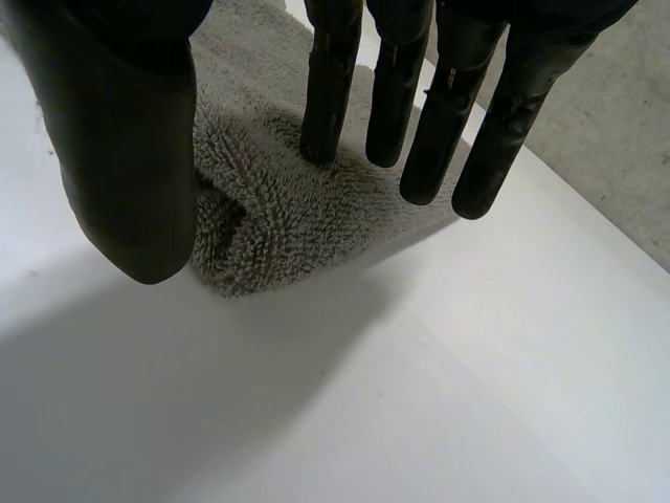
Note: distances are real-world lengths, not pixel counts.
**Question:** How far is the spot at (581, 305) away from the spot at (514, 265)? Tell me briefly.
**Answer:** Looks like 7.4 centimeters.

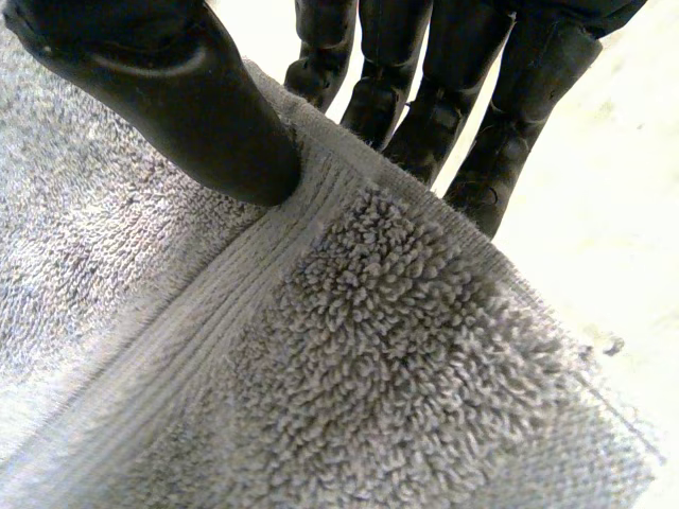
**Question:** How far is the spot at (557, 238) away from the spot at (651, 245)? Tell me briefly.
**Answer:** Looks like 10.9 centimeters.

